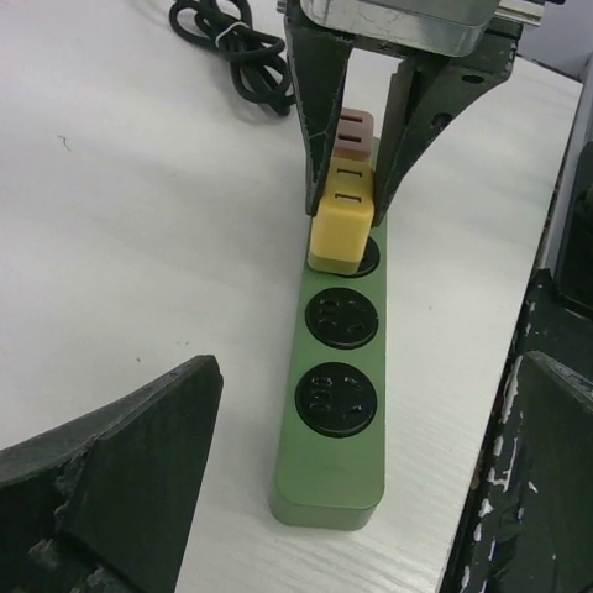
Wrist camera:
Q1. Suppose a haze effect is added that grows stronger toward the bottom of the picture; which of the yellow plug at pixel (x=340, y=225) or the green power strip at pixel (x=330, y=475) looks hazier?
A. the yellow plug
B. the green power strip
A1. B.

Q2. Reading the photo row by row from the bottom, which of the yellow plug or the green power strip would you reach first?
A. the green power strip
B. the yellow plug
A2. A.

